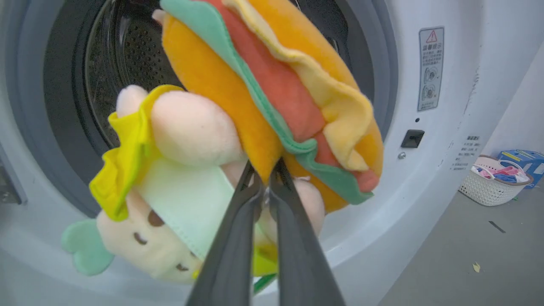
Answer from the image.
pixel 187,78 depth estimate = 3.4 in
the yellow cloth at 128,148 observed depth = 3.5 in
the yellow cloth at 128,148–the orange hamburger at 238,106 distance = 2.0 in
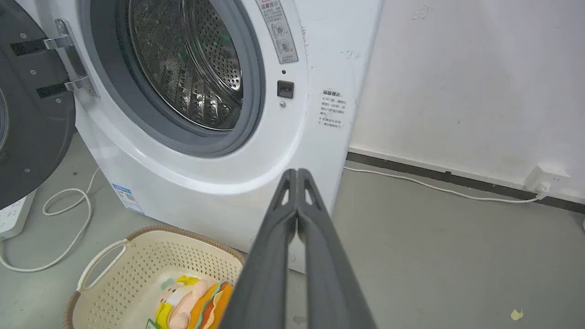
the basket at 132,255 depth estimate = 19.1 in
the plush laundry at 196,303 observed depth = 17.4 in
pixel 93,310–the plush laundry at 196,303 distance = 7.6 in
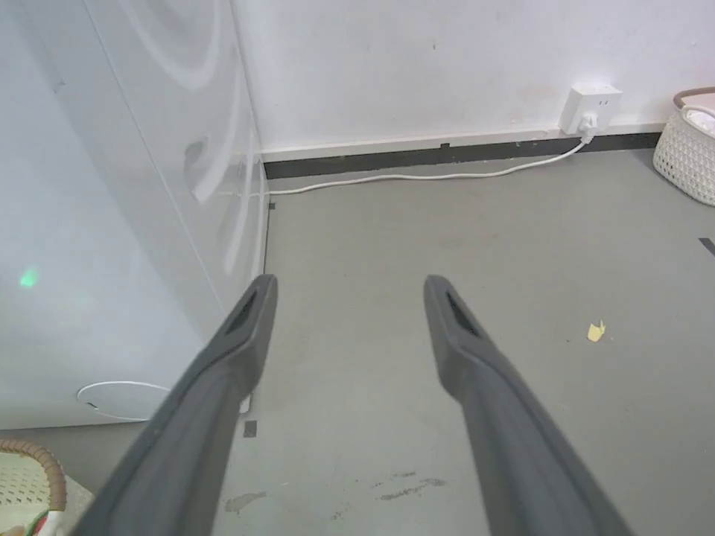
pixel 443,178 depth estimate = 30.9 in
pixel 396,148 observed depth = 30.2 in
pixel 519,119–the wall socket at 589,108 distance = 5.4 in
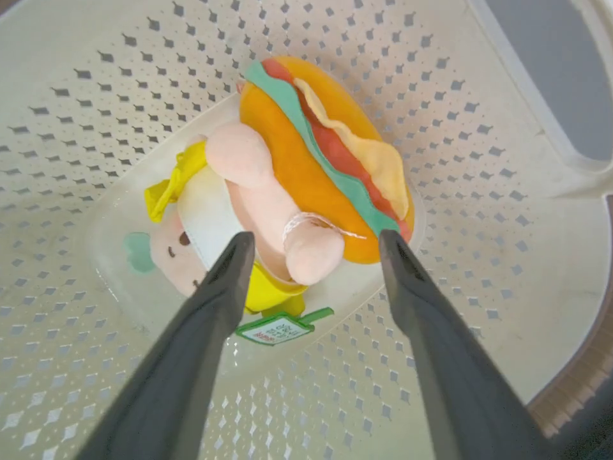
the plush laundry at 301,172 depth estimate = 6.6 in
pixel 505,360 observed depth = 5.3 in
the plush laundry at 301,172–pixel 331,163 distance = 0.7 in
